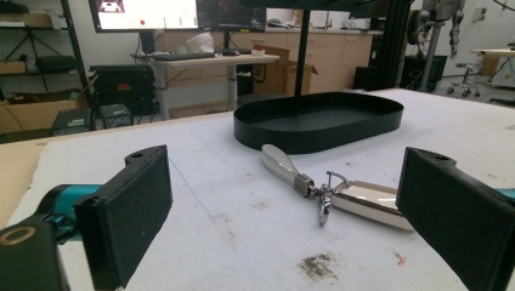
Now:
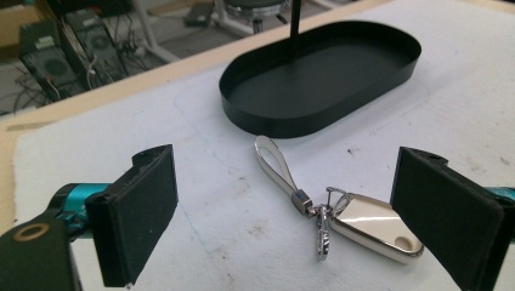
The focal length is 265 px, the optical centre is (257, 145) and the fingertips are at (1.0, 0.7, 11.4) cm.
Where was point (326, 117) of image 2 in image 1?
[325, 141]
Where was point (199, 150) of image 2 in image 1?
[210, 157]
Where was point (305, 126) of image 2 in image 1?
[307, 143]
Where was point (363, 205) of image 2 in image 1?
[363, 189]
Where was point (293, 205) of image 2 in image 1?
[296, 190]
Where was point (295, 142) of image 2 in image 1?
[298, 156]
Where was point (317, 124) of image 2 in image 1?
[317, 146]
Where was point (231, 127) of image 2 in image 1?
[241, 146]
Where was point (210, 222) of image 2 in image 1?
[215, 198]
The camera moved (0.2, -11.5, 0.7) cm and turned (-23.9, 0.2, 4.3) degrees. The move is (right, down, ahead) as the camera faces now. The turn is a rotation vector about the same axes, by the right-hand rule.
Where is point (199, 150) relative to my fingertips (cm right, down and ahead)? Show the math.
Same point in image 1: (210, 157)
Lens distortion: small
With the camera's turn undone = (210, 157) rotated by (23.9, -0.2, -4.3) degrees = (202, 46)
Parallax in y = 46 - 150 = -104 px
Pixels from centre = 46 - 145 = -99 px
Depth = (focal length * move down - pixels from centre * move ahead) / parallax = (265 * (-11.5) - (-99) * 0.7) / (-104) = (-3047.5 - (-69.3)) / (-104) = -2978.2 / (-104) = 28.6 cm
Right of the camera = (x - centre x) * depth / focal length = (199 - 257) * 28.6 / 265 = -6.3 cm
Down from the camera = (y - centre y) * depth / focal length = (150 - 145) * 28.6 / 265 = 0.5 cm
From the fingertips = (right, down, depth) - fingertips = (-6.3, 0.5, 28.6) - (1.0, 0.7, 11.4) = (-7.3, -0.2, 17.2) cm
Is that point where the fingertips would close? no
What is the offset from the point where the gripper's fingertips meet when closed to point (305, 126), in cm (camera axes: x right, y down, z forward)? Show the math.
Same point in image 1: (307, 143)
Lens distortion: small
With the camera's turn undone = (307, 143) rotated by (23.9, -0.2, -4.3) degrees = (306, 21)
Parallax in y = 21 - 126 = -105 px
Pixels from centre = 21 - 145 = -124 px
Depth = (focal length * move down - pixels from centre * move ahead) / parallax = (265 * (-11.5) - (-124) * 0.7) / (-105) = (-3047.5 - (-86.8)) / (-105) = -2960.7 / (-105) = 28.2 cm
Right of the camera = (x - centre x) * depth / focal length = (305 - 257) * 28.2 / 265 = 5.1 cm
Down from the camera = (y - centre y) * depth / focal length = (126 - 145) * 28.2 / 265 = -2.0 cm
From the fingertips = (right, down, depth) - fingertips = (5.1, -2.0, 28.2) - (1.0, 0.7, 11.4) = (4.1, -2.7, 16.8) cm
Is that point where the fingertips would close? no
